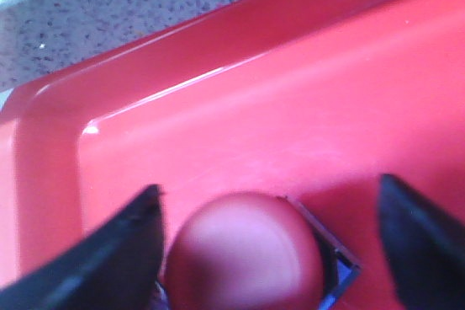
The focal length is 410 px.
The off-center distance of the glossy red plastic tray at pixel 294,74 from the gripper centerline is 0.9 cm to the right.
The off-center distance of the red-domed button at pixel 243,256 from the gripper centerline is 0.8 cm to the left.
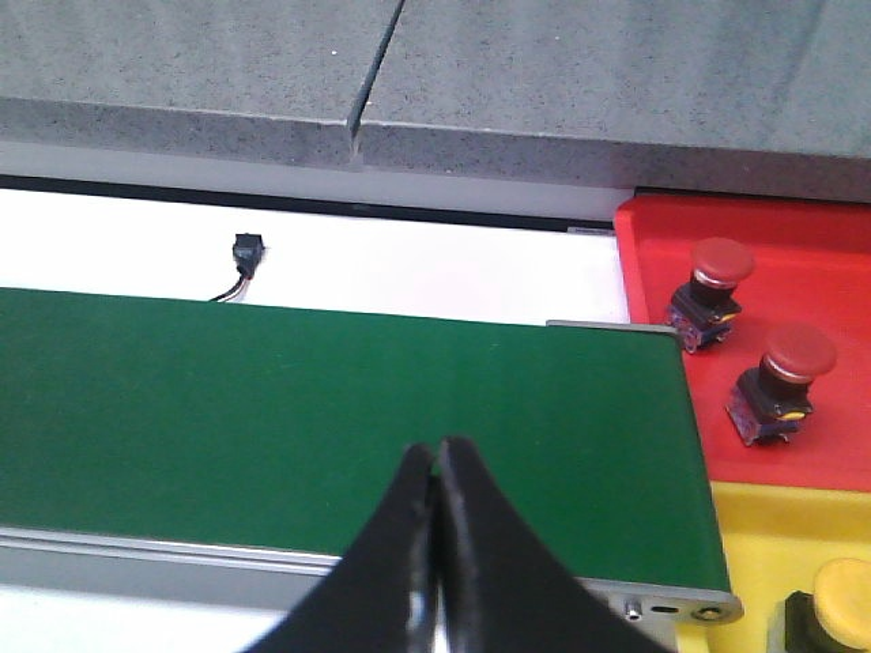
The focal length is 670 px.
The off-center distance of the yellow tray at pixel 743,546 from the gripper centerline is 16.8 cm to the right.
